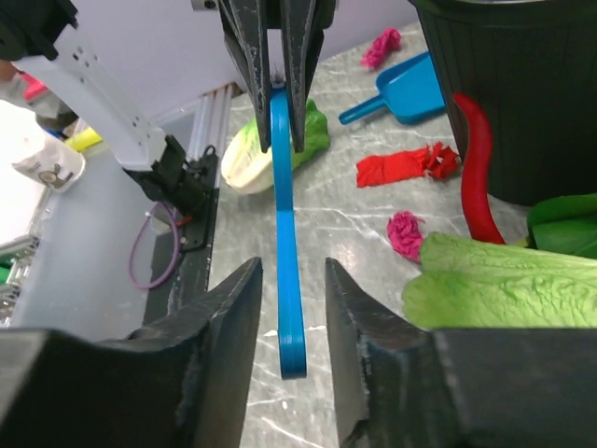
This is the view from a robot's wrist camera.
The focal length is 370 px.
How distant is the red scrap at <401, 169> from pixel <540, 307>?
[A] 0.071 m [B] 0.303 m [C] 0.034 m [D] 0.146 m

B

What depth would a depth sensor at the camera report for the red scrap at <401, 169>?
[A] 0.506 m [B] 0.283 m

A

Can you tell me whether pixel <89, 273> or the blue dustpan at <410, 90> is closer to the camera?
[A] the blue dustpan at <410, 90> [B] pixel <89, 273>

A

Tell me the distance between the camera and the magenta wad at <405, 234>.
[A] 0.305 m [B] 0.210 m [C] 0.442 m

C

